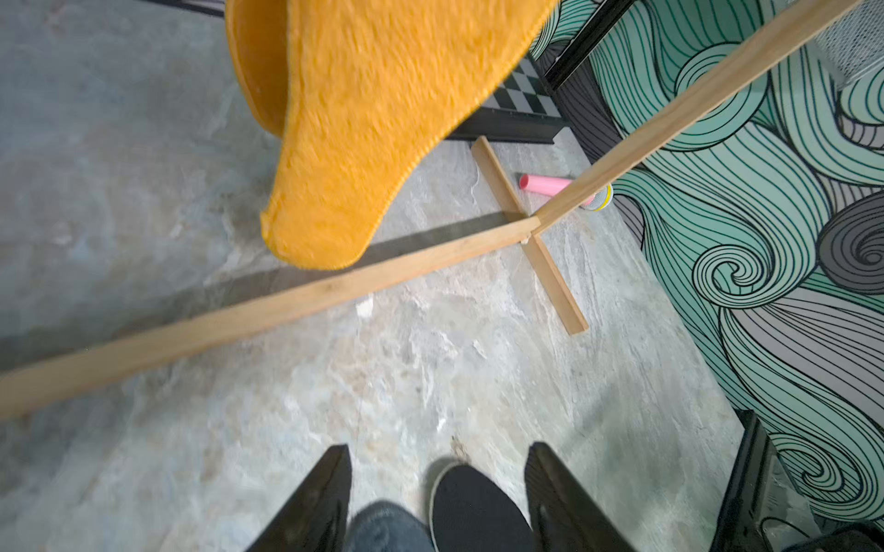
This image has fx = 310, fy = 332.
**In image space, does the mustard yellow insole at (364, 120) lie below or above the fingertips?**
In the image, the mustard yellow insole at (364, 120) is above the fingertips.

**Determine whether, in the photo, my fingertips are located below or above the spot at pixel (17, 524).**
The fingertips appear above the spot at pixel (17, 524) in the photo.

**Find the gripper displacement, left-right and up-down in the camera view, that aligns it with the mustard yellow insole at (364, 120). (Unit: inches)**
The planar move that aligns the end effector with the mustard yellow insole at (364, 120) is 1.1 in to the left and 3.4 in up.

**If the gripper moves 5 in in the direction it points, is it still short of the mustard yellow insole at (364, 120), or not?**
No.

